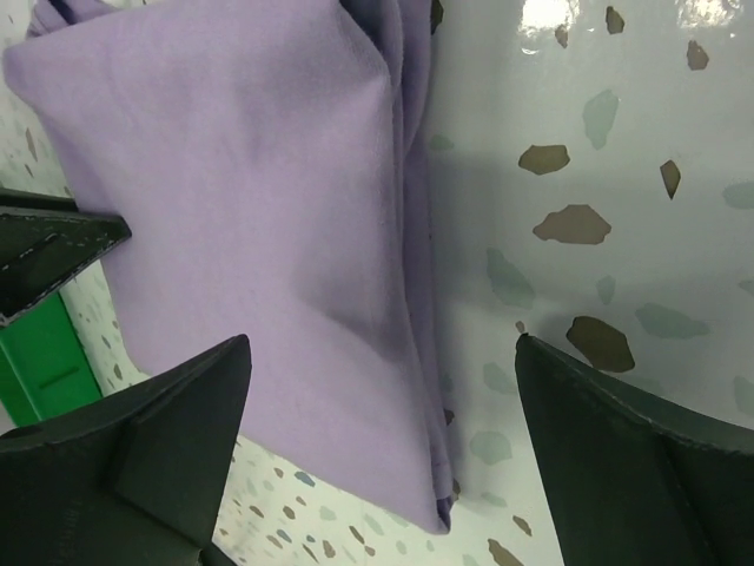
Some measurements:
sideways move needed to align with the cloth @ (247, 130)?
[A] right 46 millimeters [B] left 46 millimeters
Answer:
B
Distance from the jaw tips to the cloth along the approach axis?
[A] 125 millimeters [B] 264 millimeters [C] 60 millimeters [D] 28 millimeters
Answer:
C
